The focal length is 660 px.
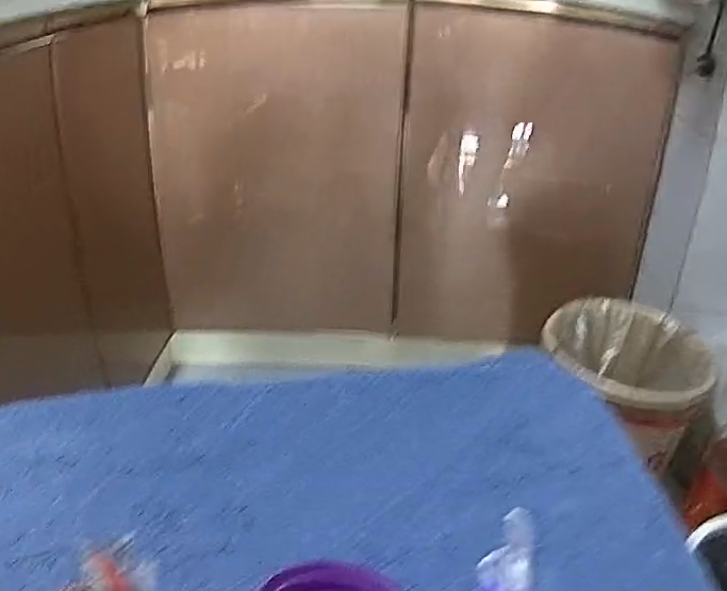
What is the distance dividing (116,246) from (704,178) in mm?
931

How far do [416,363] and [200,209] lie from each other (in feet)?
1.720

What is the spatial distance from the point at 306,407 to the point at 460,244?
0.770 metres

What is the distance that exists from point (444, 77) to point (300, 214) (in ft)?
1.151

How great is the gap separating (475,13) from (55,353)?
80.7 centimetres

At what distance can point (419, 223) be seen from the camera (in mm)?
1176

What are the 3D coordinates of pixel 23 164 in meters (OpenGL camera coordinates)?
(-0.421, 0.185, -0.734)

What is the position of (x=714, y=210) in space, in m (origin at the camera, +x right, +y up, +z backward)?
(0.536, 0.159, -0.919)

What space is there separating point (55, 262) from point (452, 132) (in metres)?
0.658

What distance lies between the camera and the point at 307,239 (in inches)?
47.46

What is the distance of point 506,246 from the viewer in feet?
3.883

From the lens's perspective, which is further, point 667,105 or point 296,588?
point 667,105

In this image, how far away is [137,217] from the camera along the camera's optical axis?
1.112 m

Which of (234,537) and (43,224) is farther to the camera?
(43,224)

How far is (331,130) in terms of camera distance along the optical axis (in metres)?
1.108

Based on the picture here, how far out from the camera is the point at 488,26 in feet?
3.282

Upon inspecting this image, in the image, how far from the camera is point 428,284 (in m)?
1.231

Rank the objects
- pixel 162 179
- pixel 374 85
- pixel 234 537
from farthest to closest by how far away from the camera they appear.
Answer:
pixel 162 179
pixel 374 85
pixel 234 537

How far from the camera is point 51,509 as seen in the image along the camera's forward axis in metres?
0.382

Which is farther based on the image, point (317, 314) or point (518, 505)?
point (317, 314)

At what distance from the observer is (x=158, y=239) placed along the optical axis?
1.215 m

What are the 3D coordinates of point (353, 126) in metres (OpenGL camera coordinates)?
(-0.021, 0.292, -1.101)

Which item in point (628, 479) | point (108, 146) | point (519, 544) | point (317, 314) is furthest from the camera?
point (317, 314)
